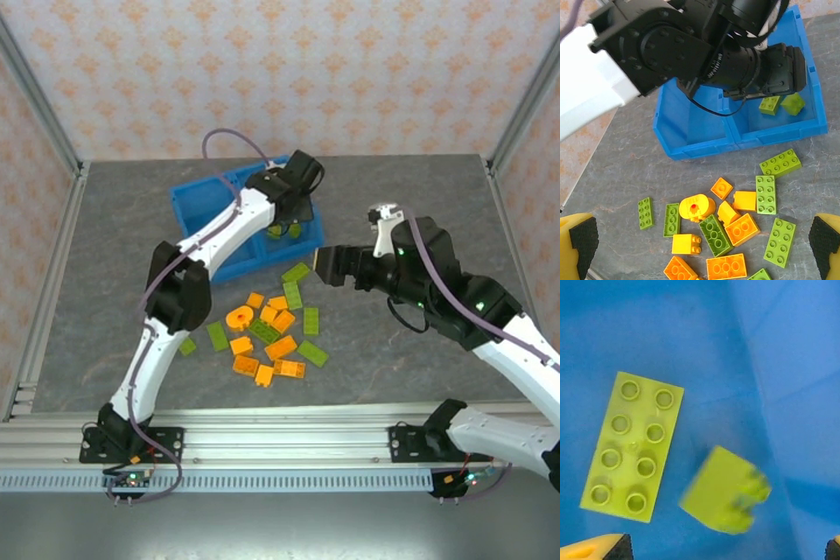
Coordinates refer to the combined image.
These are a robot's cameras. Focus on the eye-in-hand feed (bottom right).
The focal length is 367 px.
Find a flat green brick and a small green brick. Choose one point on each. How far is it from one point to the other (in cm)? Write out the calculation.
Flat green brick: pixel (631, 444), depth ≈ 16.7 cm
Small green brick: pixel (724, 489), depth ≈ 16.7 cm
Gap across the image ≈ 4.7 cm
Depth gap = 16.7 - 16.7 = 0.0 cm
Straight-line distance = √(gap across the image² + depth gap²) = √(4.7² + 0.0²) = 4.7 cm
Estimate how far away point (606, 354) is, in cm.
18.7
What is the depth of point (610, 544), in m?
0.082
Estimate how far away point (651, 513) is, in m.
0.169
